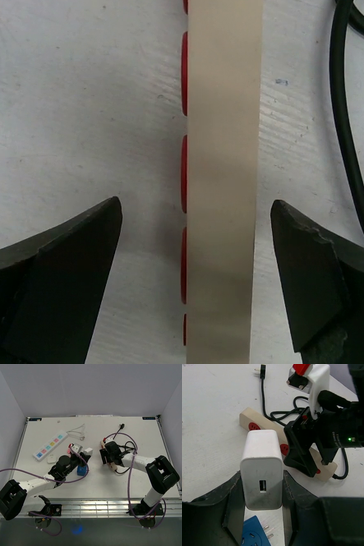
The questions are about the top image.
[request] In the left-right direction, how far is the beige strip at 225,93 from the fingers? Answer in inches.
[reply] right by 0.5 inches
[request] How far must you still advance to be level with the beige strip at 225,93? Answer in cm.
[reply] 1.9 centimeters
